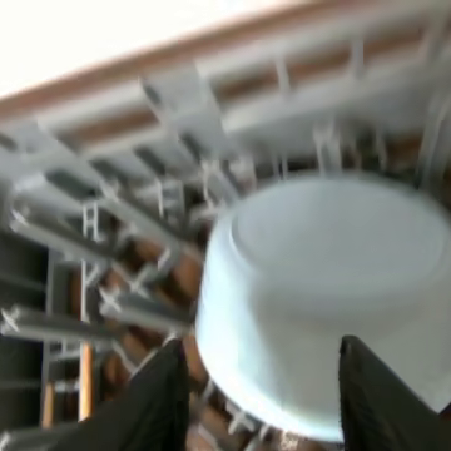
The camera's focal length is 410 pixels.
the white bowl near (337, 262) depth value ... 13.9 cm
the white bowl near (337, 262) L/R ... Right
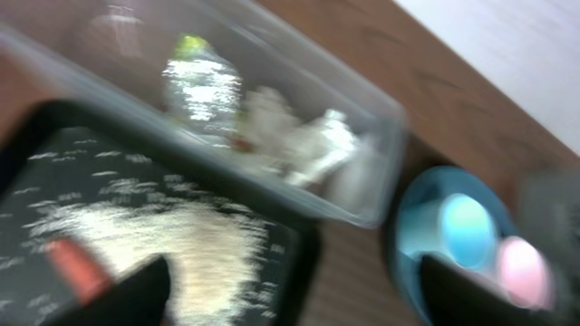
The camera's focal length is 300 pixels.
the black tray near (65, 122) depth value ... 24.8 cm
the black tray near (65, 122) L/R ... Left
